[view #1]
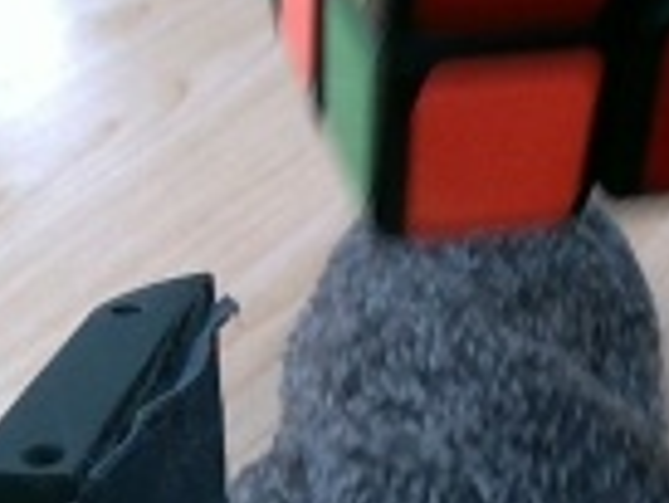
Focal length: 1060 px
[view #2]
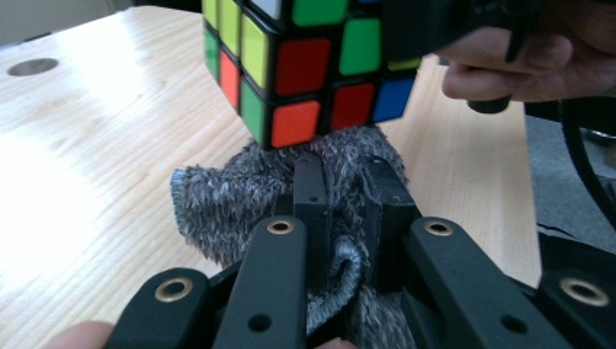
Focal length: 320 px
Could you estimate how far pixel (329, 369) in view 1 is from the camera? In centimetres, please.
18.8 cm
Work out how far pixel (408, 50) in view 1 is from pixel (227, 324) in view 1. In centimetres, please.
19.1 cm
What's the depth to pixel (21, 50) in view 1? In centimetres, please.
41.7 cm
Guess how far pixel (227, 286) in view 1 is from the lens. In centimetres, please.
28.2 cm
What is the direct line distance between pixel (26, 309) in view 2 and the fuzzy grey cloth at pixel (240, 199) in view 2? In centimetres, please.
13.6 cm
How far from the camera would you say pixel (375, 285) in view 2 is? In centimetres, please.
8.5 cm
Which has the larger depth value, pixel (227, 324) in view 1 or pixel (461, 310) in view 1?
pixel (227, 324) in view 1
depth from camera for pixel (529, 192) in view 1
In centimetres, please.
9.0 cm
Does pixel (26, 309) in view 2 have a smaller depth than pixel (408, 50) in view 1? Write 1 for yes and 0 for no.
0
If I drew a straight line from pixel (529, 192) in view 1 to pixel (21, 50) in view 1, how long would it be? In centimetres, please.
36.0 cm
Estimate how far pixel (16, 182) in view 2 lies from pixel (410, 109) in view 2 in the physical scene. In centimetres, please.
32.1 cm
